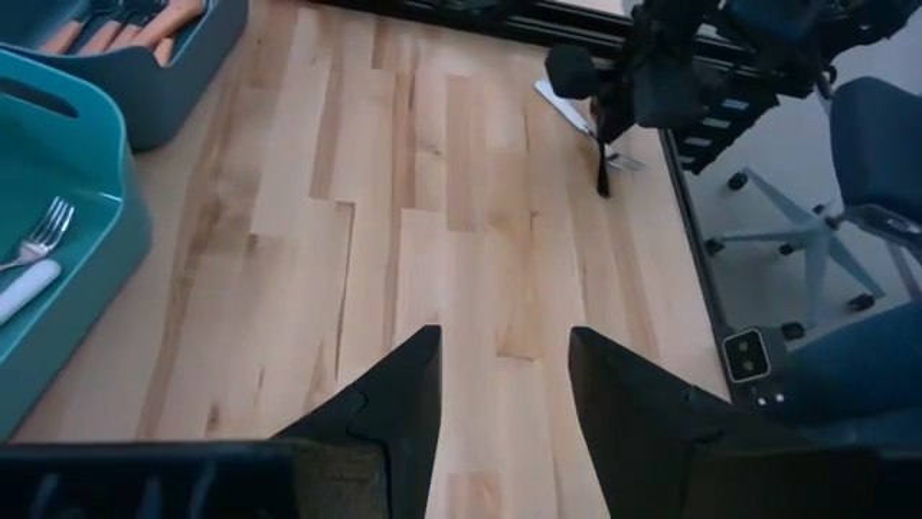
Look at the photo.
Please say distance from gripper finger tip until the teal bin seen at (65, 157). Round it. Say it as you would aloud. forty-three centimetres
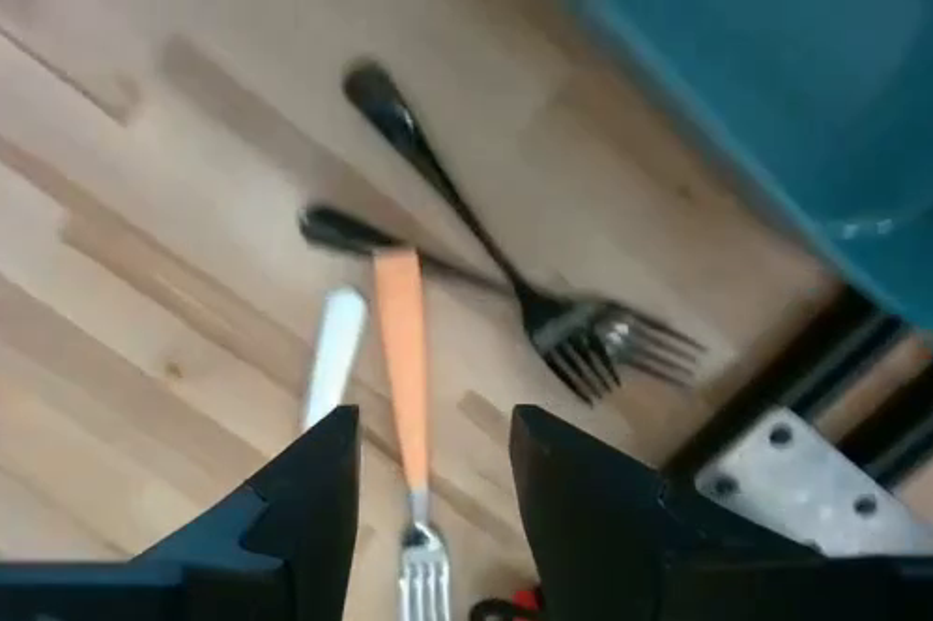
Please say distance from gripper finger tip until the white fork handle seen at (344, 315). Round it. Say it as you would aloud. sixteen centimetres
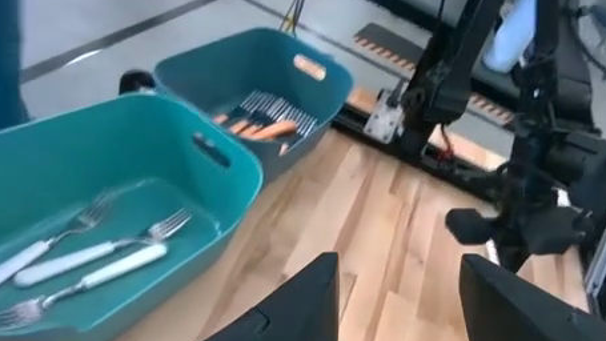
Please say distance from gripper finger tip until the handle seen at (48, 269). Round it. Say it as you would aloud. forty-four centimetres
